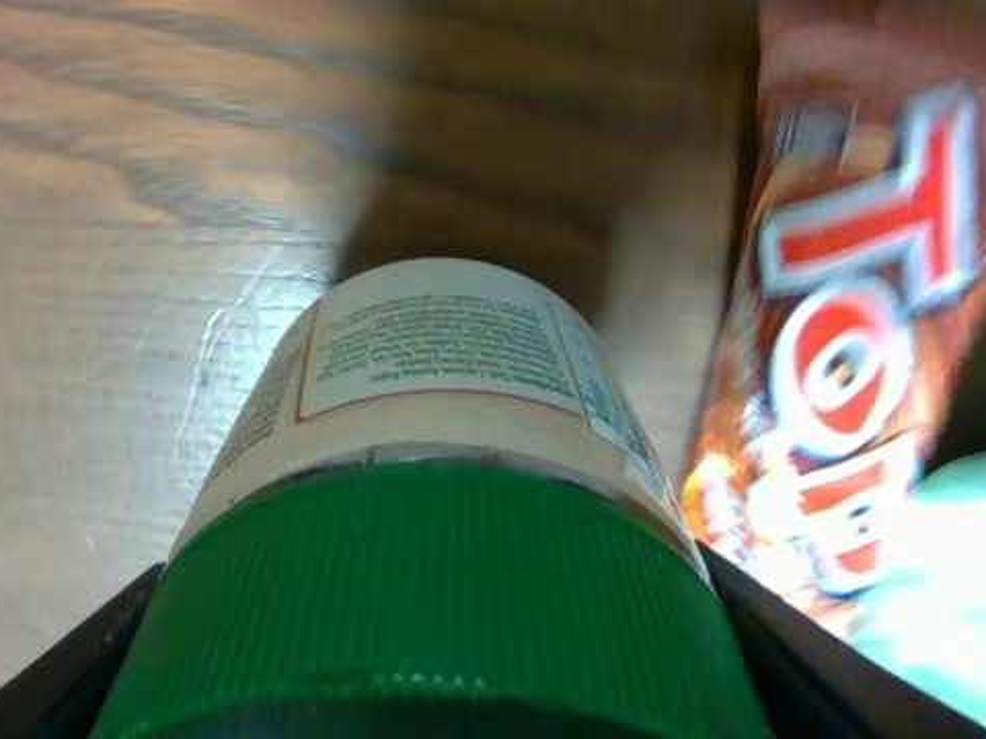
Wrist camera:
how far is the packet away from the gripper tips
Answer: 10.7 cm.
